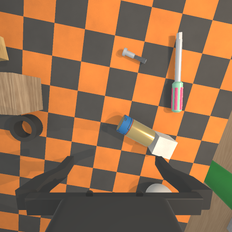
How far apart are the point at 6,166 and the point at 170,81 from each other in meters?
0.371

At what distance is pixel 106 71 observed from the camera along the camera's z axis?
0.668 ft

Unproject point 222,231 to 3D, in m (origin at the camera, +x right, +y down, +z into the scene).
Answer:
(0.988, 1.076, 1.070)

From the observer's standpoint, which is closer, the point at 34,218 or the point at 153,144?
the point at 153,144

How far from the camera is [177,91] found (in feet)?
0.635

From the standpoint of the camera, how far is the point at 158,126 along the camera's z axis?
0.732 feet

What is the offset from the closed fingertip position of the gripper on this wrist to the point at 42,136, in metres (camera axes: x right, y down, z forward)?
(-0.146, -0.012, 0.090)

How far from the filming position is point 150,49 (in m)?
0.196

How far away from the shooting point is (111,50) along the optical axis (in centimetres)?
19.7

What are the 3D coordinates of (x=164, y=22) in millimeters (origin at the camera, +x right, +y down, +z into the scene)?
(78, -153, 188)

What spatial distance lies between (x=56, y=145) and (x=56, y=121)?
0.167ft

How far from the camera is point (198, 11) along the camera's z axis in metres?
0.185

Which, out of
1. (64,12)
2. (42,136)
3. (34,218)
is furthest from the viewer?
(34,218)

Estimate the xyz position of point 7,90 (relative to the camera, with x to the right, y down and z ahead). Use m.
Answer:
(-0.146, -0.034, 0.155)

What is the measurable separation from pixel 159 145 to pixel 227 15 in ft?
0.780

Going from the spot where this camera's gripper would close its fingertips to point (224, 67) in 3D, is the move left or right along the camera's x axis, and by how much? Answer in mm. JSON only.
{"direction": "right", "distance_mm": 192}

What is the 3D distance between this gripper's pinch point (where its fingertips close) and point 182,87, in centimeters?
15.9

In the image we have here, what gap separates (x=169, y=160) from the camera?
0.237m

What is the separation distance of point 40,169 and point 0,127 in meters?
0.113

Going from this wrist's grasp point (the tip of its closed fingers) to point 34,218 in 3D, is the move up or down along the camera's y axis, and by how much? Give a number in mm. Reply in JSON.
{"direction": "down", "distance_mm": 185}

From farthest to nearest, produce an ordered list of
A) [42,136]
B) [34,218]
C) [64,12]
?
[34,218] → [42,136] → [64,12]

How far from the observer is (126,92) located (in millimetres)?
211

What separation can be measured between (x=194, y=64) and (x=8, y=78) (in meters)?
0.287

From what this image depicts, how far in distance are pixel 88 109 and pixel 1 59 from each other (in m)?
0.164

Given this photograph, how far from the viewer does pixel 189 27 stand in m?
0.189

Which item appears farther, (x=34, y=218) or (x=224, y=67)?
(x=34, y=218)
